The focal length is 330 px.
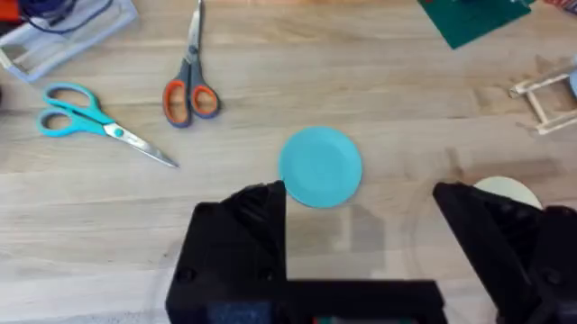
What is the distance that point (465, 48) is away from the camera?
0.516 m

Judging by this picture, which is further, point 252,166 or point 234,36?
point 234,36

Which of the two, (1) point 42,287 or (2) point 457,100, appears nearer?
(1) point 42,287

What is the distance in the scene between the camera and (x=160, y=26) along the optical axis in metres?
0.495

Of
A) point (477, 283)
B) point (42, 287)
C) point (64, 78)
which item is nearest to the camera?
point (42, 287)

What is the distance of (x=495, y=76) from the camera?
1.663 feet

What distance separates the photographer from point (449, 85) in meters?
0.499

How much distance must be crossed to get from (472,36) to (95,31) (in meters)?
0.575

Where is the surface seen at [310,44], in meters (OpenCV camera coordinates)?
(0.038, -0.185, 0.503)

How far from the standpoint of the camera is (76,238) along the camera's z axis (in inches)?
16.46

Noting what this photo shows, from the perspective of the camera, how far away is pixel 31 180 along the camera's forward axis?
1.415 feet

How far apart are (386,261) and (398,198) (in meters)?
0.087

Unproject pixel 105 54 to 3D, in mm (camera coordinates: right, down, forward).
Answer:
(-264, -162, 479)

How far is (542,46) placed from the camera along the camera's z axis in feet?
1.721

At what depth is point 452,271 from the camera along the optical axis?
43.7 centimetres

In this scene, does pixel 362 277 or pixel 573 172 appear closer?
pixel 362 277

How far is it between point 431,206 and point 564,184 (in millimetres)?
204

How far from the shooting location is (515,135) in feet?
1.593

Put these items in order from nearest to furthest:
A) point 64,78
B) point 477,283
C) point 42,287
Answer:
1. point 42,287
2. point 477,283
3. point 64,78

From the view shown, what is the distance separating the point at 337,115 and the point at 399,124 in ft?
0.302

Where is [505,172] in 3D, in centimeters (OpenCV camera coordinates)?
(31.6, 1.0, 47.2)

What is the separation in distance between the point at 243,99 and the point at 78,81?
0.235m

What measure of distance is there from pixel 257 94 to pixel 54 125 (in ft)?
0.919
